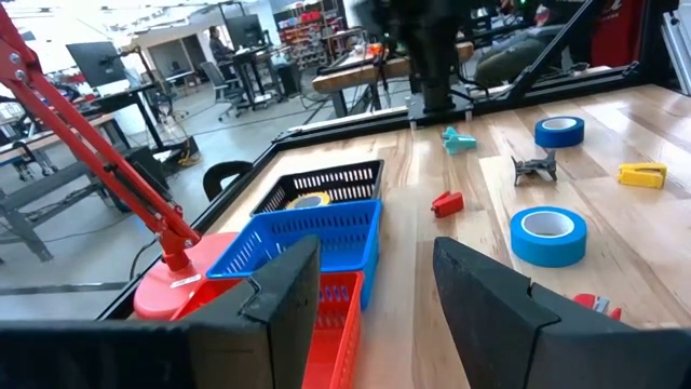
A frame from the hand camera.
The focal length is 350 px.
What depth would a depth sensor at the camera report for the point at (488, 316)? (Unit: cm)

7.4 centimetres

The point at (86, 50) or the point at (28, 237), farther from camera?

The point at (86, 50)

Can you tell how far the point at (547, 121) is from the camera? (Unit: cm)

52.8 centimetres

What's the distance from my viewpoint to the point at (14, 195)? (Unit: cm)

275.1 centimetres

Checking: how far is the point at (434, 31) from the point at (488, 316)? (Unit: cm)

41.6 centimetres

